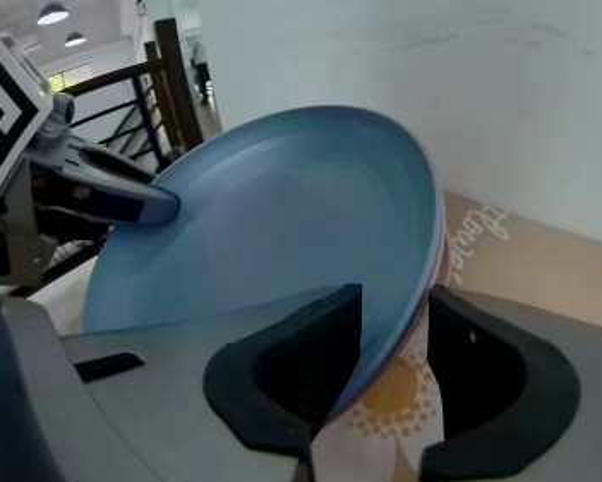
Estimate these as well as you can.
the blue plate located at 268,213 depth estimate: 192 mm
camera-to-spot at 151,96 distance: 2316 mm
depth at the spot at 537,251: 184 mm
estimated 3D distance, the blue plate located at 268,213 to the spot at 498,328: 158 mm
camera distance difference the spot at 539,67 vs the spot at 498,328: 59 mm
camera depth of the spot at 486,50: 152 mm
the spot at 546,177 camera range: 173 mm
